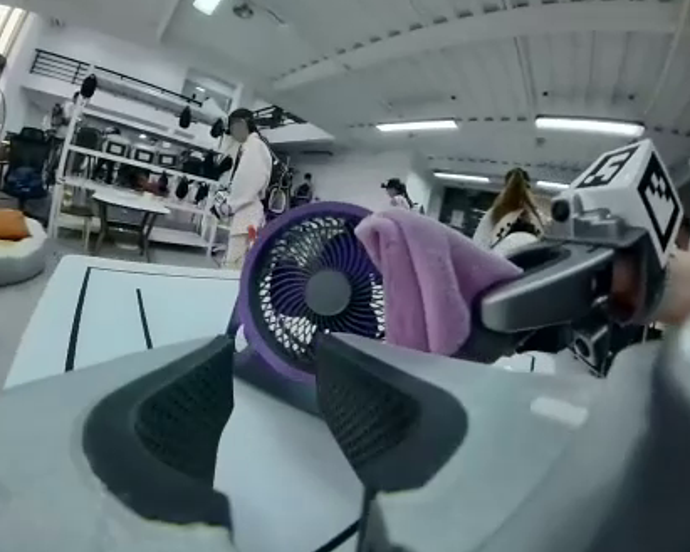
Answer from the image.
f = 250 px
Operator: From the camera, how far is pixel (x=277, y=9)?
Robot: 155.1 centimeters
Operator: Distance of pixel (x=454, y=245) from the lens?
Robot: 16.1 centimeters
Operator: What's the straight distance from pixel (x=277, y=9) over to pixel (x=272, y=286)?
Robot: 294.3 centimeters
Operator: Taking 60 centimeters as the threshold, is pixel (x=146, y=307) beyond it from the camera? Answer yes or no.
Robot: No
